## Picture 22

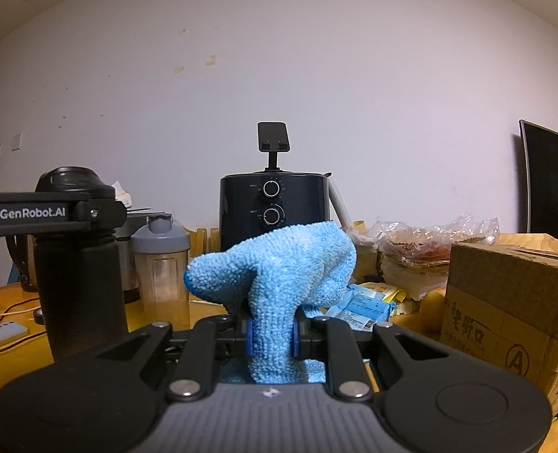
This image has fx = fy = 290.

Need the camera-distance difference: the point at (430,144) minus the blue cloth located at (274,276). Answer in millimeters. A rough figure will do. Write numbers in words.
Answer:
eight hundred ninety-three millimetres
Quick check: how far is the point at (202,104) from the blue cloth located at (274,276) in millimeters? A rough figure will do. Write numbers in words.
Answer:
one thousand seventy-two millimetres
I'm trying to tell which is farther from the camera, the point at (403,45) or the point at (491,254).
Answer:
the point at (403,45)
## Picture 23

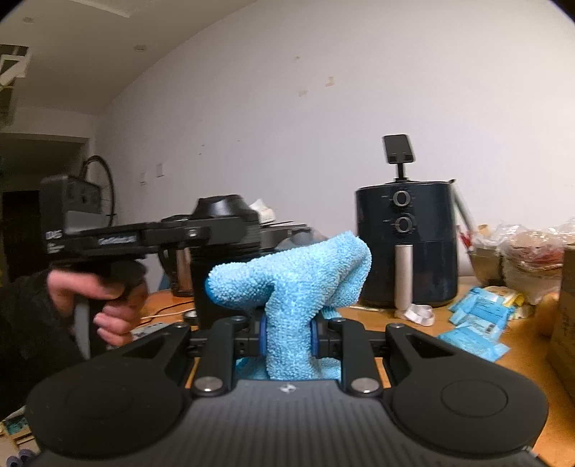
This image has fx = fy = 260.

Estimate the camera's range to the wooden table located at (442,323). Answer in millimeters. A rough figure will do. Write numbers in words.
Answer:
four hundred thirty-nine millimetres
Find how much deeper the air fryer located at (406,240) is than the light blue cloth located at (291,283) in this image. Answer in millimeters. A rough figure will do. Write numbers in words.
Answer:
four hundred eighteen millimetres
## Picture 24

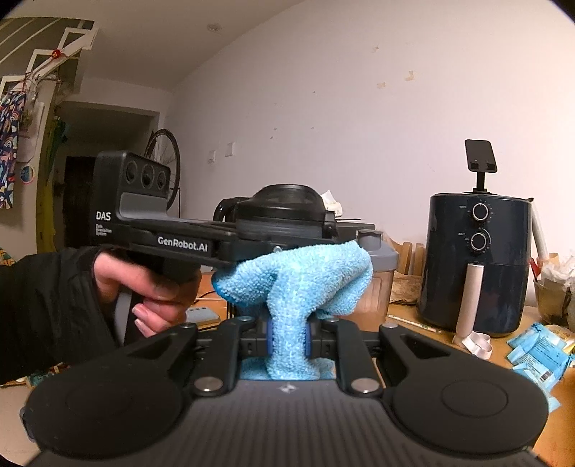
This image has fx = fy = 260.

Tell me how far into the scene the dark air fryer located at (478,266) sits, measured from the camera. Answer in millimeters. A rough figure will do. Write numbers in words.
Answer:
three hundred seventy-two millimetres
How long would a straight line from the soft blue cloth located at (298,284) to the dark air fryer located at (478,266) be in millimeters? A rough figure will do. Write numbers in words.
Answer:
four hundred twenty-four millimetres
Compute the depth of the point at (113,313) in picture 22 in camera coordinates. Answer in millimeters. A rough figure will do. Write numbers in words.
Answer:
one hundred eighty-one millimetres
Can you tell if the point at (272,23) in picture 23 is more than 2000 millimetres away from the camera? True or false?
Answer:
false
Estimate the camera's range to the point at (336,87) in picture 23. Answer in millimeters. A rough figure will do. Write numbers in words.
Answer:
nine hundred ninety-four millimetres
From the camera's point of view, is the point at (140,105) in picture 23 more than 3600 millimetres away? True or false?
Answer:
false
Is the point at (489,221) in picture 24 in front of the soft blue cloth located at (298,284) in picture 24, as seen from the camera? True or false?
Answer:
false
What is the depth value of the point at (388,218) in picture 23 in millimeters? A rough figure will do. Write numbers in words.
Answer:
five hundred forty-nine millimetres
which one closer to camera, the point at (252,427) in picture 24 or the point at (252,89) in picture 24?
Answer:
the point at (252,427) in picture 24
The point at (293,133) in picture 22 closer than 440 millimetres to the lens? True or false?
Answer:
false
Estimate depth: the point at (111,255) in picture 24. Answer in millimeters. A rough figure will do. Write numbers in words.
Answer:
one hundred eighty-five millimetres
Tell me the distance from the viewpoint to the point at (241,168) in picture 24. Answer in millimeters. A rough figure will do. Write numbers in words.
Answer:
one thousand five hundred sixty-four millimetres
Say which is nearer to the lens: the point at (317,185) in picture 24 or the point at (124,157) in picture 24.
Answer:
the point at (124,157) in picture 24
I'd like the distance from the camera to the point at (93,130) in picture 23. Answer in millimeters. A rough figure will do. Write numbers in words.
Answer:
two thousand one hundred thirty-five millimetres
